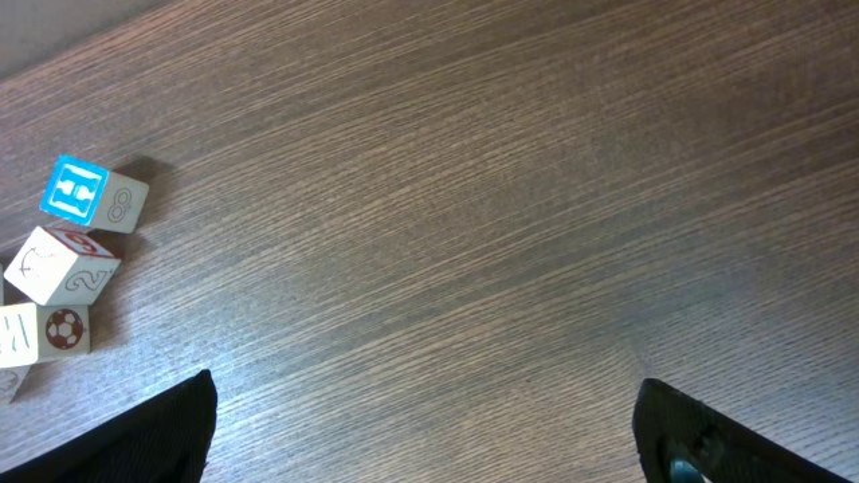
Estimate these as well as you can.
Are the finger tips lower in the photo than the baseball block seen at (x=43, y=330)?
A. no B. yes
B.

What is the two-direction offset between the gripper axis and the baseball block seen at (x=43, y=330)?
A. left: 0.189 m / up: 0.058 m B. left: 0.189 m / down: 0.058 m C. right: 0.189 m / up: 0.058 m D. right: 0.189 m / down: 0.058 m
B.

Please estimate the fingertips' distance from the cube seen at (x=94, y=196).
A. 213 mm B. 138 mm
A.

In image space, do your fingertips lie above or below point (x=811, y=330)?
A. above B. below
B.

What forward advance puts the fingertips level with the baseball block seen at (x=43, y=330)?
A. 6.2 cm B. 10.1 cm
B.

